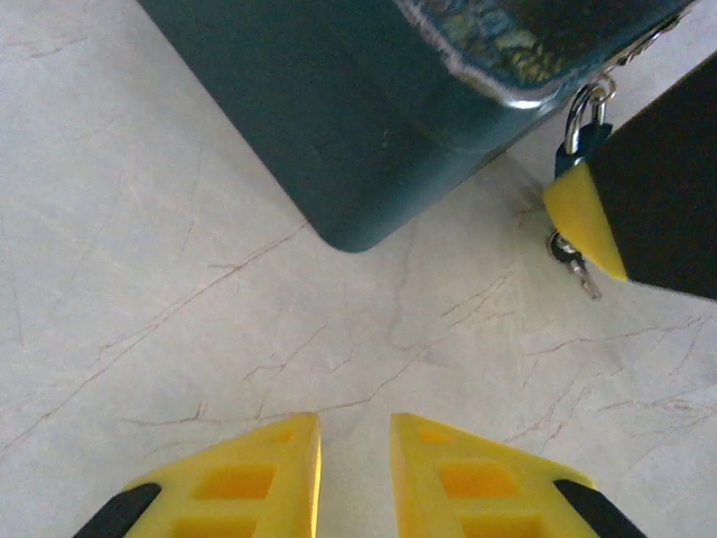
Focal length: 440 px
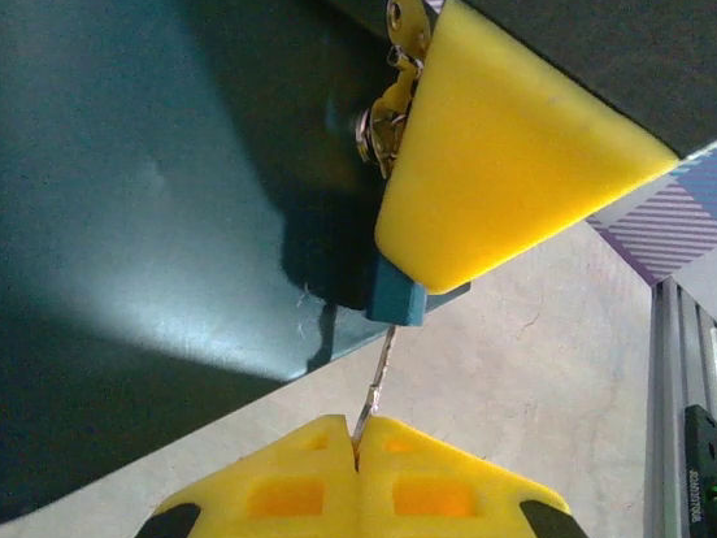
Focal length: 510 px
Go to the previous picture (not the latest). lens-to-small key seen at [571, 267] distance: 16.6cm.
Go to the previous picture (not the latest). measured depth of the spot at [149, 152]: 12.3cm.
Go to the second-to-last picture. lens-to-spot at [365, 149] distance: 9.4cm.
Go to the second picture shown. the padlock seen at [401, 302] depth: 8.4cm.
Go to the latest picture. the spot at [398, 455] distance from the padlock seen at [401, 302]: 2.3cm.
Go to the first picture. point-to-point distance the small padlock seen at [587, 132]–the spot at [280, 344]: 12.2cm.
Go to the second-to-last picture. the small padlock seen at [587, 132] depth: 14.6cm.
